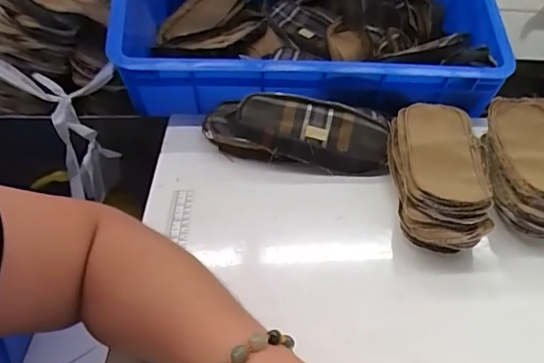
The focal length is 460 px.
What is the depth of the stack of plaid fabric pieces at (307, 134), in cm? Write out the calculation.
Opposite edges: (205, 118), (387, 151)
Physical span ≈ 22.4 cm
Span in the image = √((387 − 205)² + (151 − 118)²) = 185 px
Distance from the camera = focal length × physical span / span in the image = 460 × 22.4 / 185 = 55.7 cm
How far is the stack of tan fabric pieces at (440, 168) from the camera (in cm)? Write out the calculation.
Opposite edges: (420, 103), (449, 253)
Physical span ≈ 16.8 cm
Span in the image = √((449 − 420)² + (253 − 103)²) = 153 px
Distance from the camera = focal length × physical span / span in the image = 460 × 16.8 / 153 = 50.5 cm
